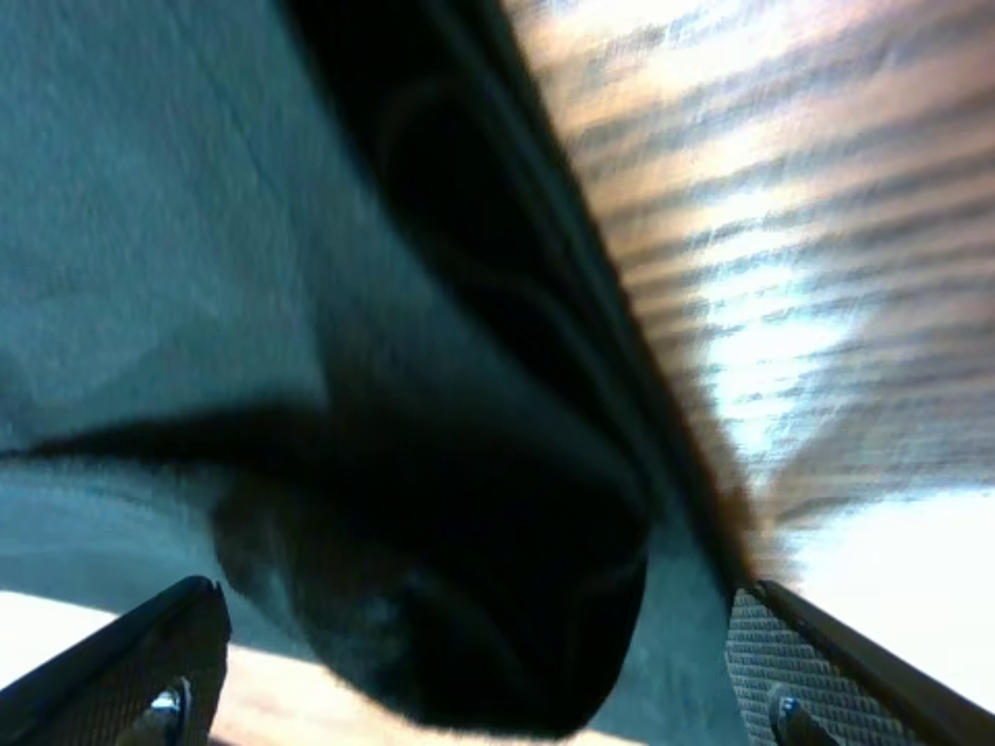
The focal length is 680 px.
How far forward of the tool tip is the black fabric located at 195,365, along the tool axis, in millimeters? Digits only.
46
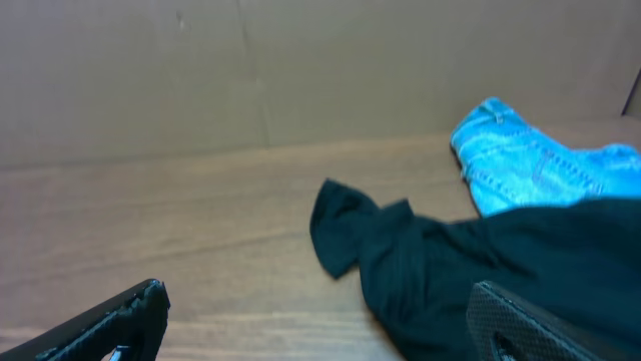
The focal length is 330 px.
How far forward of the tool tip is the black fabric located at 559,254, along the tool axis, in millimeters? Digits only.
177
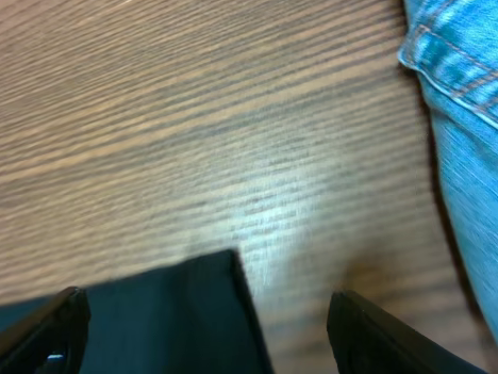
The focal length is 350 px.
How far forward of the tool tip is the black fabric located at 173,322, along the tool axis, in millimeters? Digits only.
36
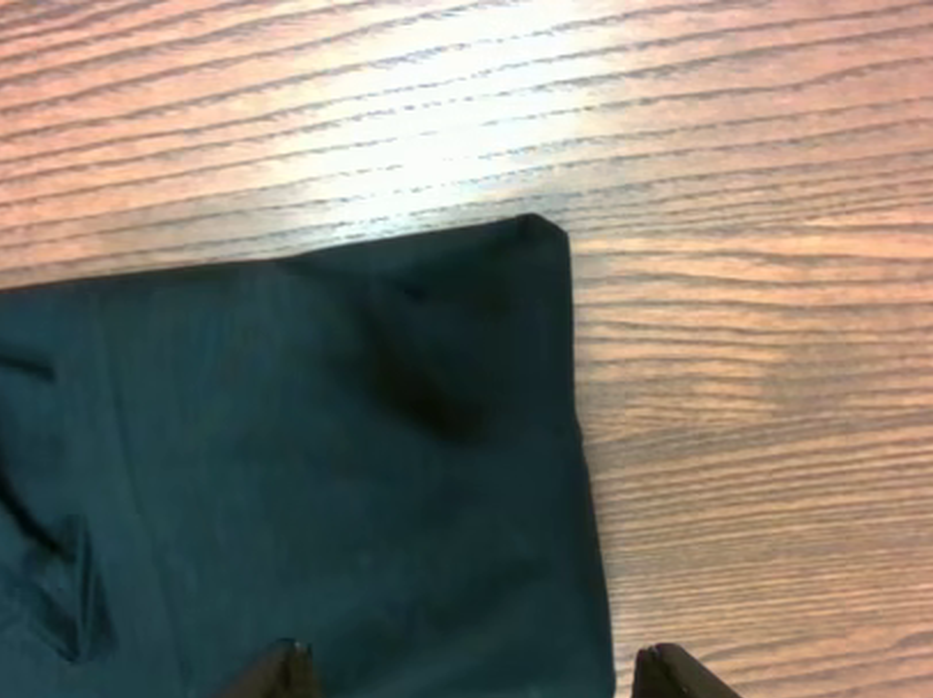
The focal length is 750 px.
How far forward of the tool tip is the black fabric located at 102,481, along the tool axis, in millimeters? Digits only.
171
